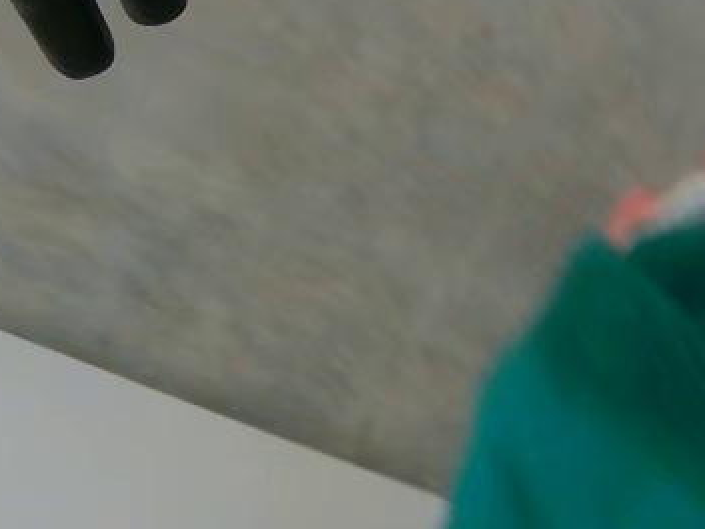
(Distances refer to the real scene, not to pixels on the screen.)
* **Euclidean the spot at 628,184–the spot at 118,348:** 13.7 inches
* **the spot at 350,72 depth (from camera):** 19.1 inches
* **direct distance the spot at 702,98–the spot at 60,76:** 15.9 inches
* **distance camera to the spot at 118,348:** 20.1 inches
